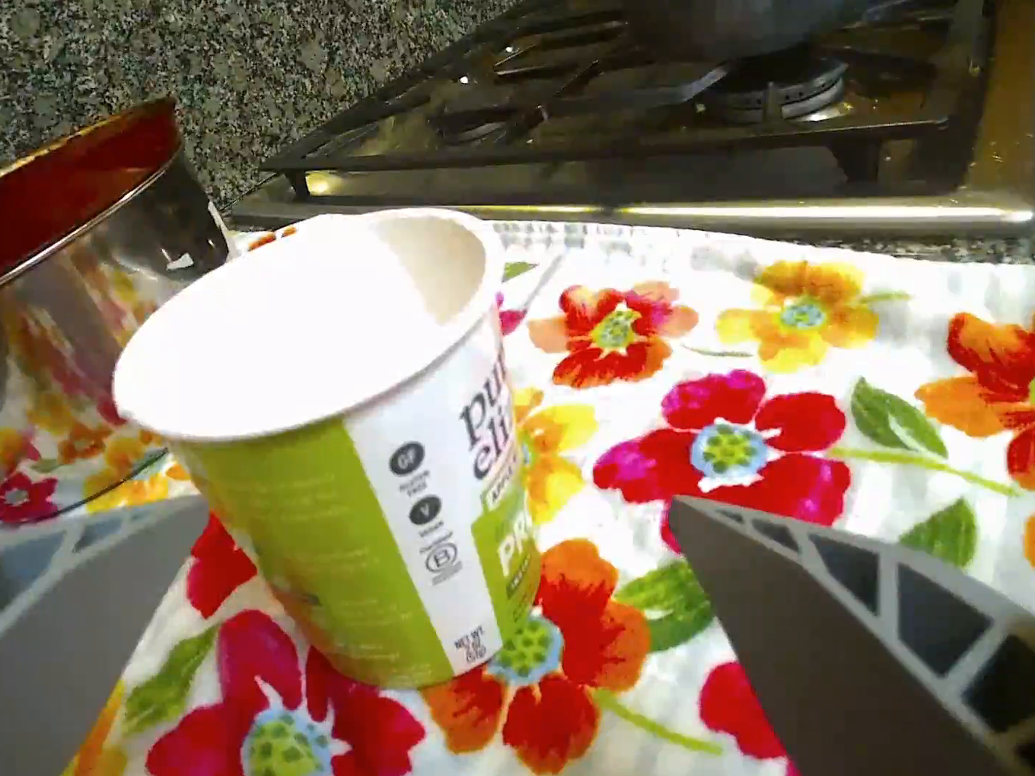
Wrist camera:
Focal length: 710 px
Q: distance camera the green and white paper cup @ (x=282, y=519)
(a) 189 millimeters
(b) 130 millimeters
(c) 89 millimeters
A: b
